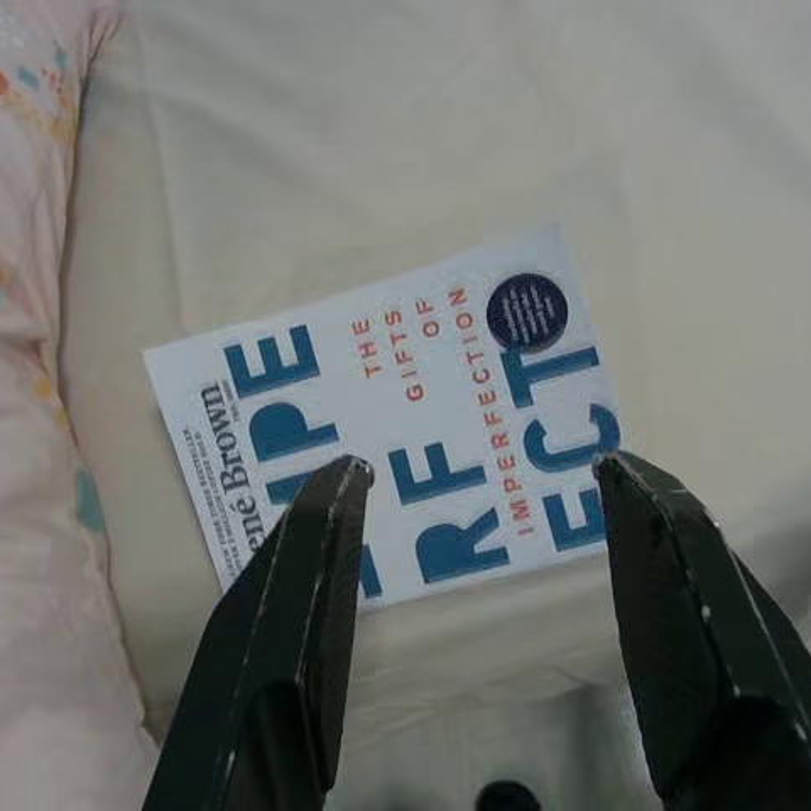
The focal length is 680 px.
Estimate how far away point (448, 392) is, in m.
0.315
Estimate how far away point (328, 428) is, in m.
0.320
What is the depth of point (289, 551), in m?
0.082
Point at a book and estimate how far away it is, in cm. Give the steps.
Pixel: (457, 372)
Opposite edges: (194, 507), (608, 377)
Size in the image = sqrt((608 - 194)^2 + (507 - 377)^2) = 434 px
Actual size: about 20.3 cm
Distance from the camera = focal length * actual size / size in the image = 680 * 20.3 / 434 = 31.8 cm
